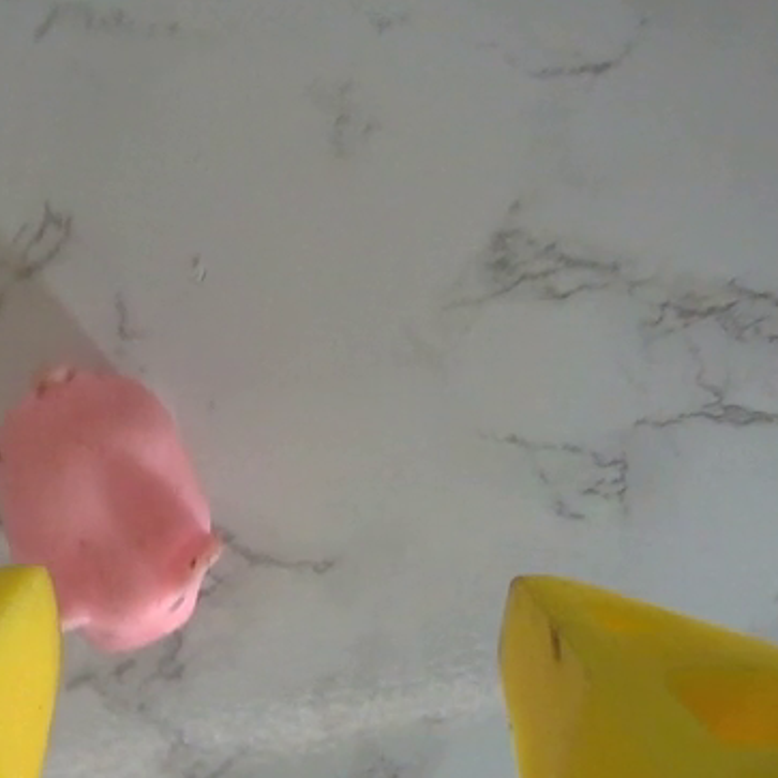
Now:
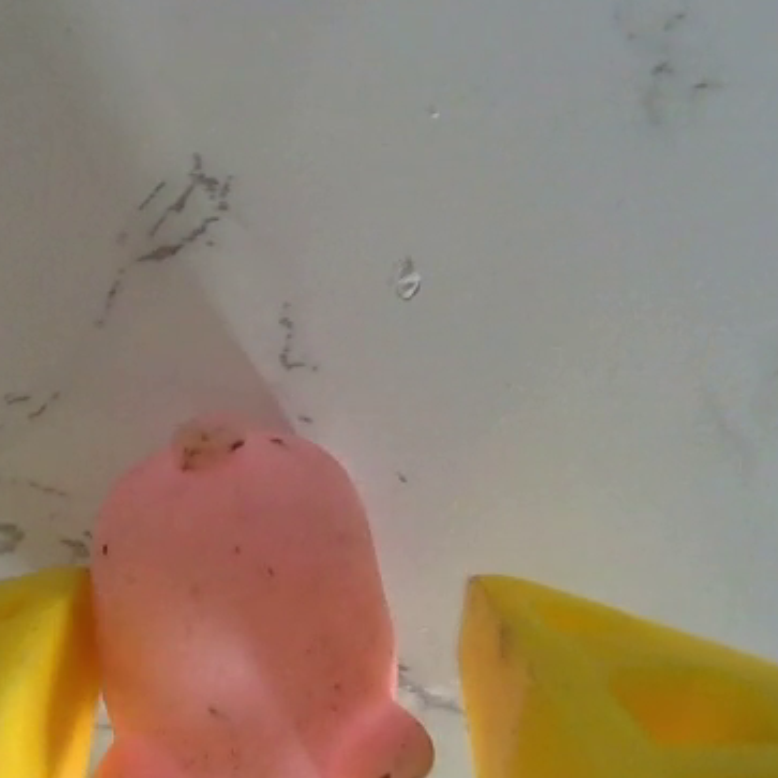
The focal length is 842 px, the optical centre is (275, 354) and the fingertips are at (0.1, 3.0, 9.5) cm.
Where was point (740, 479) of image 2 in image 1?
[436, 378]
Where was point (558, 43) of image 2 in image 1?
[273, 110]
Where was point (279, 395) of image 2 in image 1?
[120, 357]
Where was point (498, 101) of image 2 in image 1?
[240, 150]
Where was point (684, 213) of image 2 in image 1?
[370, 209]
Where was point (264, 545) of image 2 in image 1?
[100, 435]
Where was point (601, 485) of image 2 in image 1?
[344, 394]
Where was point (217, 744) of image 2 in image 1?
[88, 566]
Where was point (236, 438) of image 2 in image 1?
[70, 372]
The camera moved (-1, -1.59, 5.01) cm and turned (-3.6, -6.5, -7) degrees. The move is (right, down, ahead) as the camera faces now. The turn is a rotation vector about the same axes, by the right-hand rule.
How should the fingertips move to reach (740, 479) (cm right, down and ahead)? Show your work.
Match in image 1: (436, 378)
Lens distortion: small
Corrected for the turn = (436, 378) rotated by (3.6, 6.5, 7) degrees = (536, 351)
Disparity in x = 536 − 740 = -204 px
Pixels from centre = 536 − 275 = 261 px
Depth = (focal length × move right − pixels from centre × move ahead) ÷ disparity = (842 × (-1) − 261 × 5.01) ÷ (-204) = (-842 − 1307.61) ÷ (-204) = -2149.61 ÷ (-204) = 10.5 cm
Right of the camera = (x − centre x) × depth ÷ focal length = (740 − 275) × 10.5 ÷ 842 = 5.8 cm
Down from the camera = (y − centre y) × depth ÷ focal length = (479 − 354) × 10.5 ÷ 842 = 1.6 cm
Offset = (right, down, depth) − fingertips = (5.8, 1.6, 10.5) − (0.1, 3.0, 9.5) = (5.7, -1.4, 1.0) cm
Between the fingers? no
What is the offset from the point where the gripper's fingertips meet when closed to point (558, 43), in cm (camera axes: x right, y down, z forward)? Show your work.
Match in image 1: (273, 110)
Lens distortion: small
Corrected for the turn = (273, 110) rotated by (3.6, 6.5, 7) degrees = (404, 57)
Disparity in x = 404 − 558 = -154 px
Pixels from centre = 404 − 275 = 129 px
Depth = (focal length × move right − pixels from centre × move ahead) ÷ disparity = (842 × (-1) − 129 × 5.01) ÷ (-154) = (-842 − 646.29) ÷ (-154) = -1488.29 ÷ (-154) = 9.7 cm
Right of the camera = (x − centre x) × depth ÷ focal length = (558 − 275) × 9.7 ÷ 842 = 3.3 cm
Down from the camera = (y − centre y) × depth ÷ focal length = (43 − 354) × 9.7 ÷ 842 = -3.6 cm
Offset = (right, down, depth) − fingertips = (3.3, -3.6, 9.7) − (0.1, 3.0, 9.5) = (3.2, -6.6, 0.2) cm
Between the fingers? no
